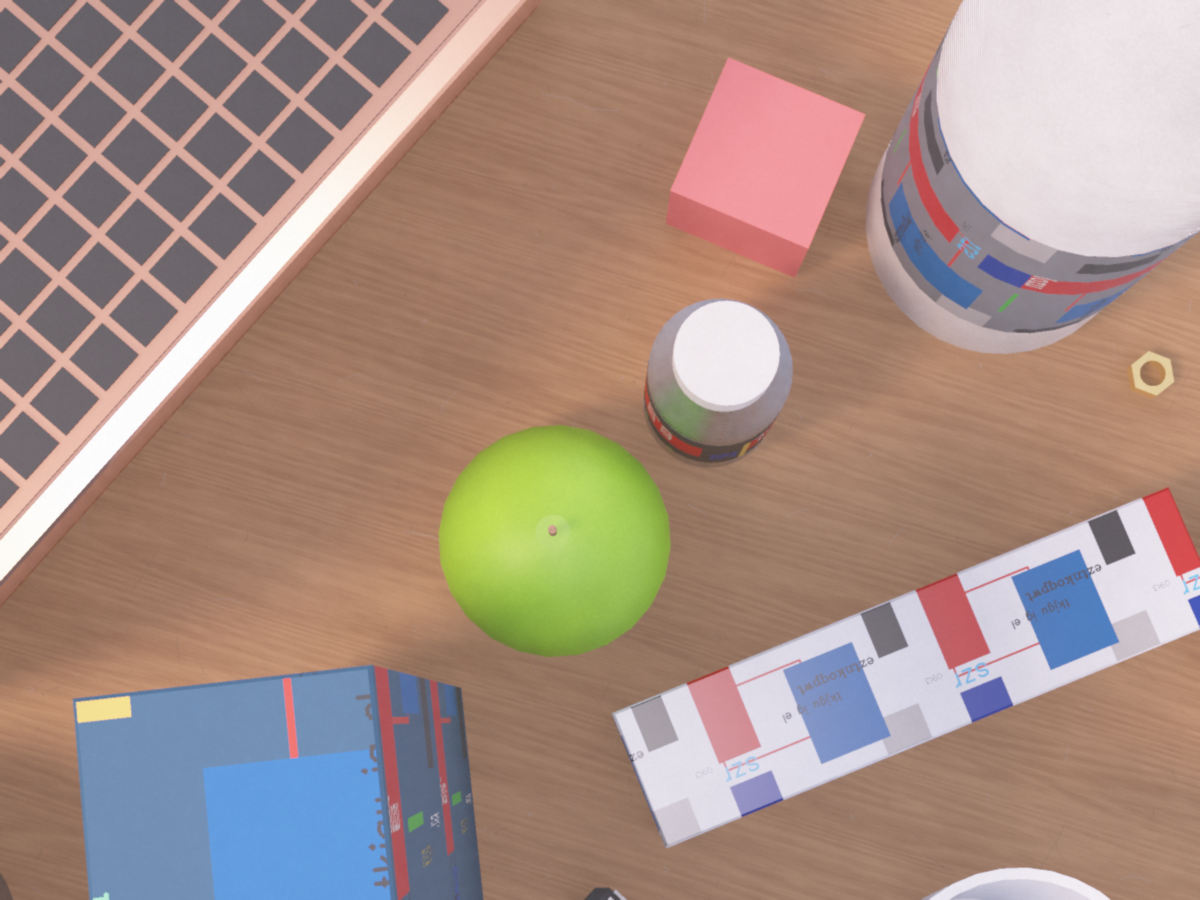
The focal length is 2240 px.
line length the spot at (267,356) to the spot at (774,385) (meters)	0.181
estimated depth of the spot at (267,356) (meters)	0.737
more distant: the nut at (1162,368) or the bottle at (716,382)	nut
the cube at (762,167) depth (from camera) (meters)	0.698
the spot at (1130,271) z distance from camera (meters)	0.612
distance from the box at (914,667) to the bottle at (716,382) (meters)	0.119
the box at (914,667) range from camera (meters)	0.687
